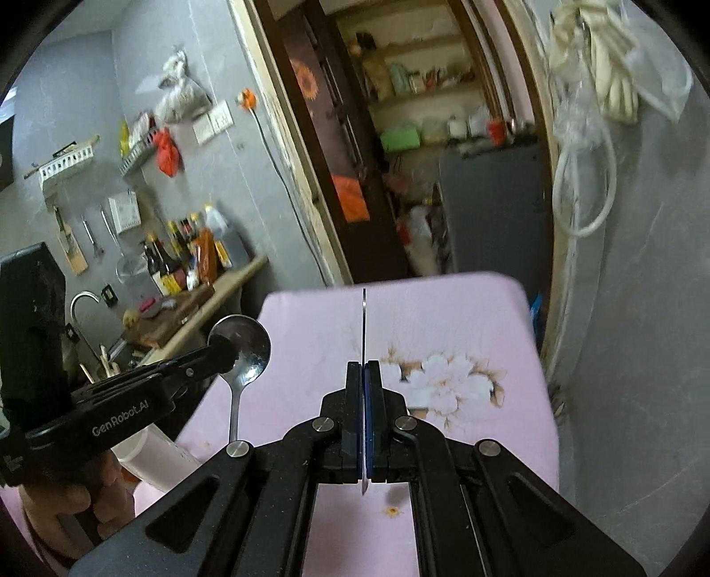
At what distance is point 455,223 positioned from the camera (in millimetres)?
996

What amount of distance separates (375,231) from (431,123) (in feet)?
2.97

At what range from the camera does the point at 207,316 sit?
668 mm

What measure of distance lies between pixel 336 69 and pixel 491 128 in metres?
0.90

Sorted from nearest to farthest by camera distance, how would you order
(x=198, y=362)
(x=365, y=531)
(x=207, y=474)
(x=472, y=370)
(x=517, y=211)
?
(x=207, y=474) < (x=198, y=362) < (x=365, y=531) < (x=472, y=370) < (x=517, y=211)

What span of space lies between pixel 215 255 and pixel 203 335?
0.902 feet

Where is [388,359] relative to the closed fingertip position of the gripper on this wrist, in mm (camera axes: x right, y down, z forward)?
(41, 43, 226)

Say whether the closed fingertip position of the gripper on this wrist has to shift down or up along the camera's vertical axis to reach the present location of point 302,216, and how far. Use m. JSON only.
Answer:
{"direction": "up", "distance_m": 0.285}

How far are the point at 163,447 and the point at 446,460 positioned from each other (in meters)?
0.28

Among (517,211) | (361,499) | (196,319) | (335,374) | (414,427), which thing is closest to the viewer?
(414,427)

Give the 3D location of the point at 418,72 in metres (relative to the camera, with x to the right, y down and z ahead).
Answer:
(0.420, -1.535, 1.332)

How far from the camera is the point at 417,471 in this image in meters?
0.06

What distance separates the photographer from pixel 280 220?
80.6 cm

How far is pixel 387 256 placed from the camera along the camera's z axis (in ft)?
5.30

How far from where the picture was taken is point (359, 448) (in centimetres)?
7.4

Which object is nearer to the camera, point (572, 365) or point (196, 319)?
point (196, 319)

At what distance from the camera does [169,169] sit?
721 mm

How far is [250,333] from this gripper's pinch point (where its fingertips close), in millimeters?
82

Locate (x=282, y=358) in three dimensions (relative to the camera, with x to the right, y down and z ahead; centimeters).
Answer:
(-11.8, 9.4, 41.6)

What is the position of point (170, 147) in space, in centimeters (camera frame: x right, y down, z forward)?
(-66.7, -54.6, 69.5)

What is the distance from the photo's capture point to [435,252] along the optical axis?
65.18 inches

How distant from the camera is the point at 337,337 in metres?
0.42

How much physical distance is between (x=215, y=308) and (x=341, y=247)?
437mm

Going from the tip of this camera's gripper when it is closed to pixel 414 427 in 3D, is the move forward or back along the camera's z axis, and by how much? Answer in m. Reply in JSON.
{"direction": "back", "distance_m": 0.052}

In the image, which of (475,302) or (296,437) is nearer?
(296,437)

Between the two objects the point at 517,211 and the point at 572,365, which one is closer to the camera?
the point at 572,365

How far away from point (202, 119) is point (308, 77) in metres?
0.85
